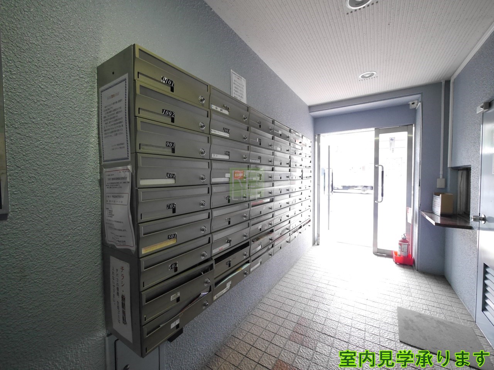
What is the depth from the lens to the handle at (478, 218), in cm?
165.5
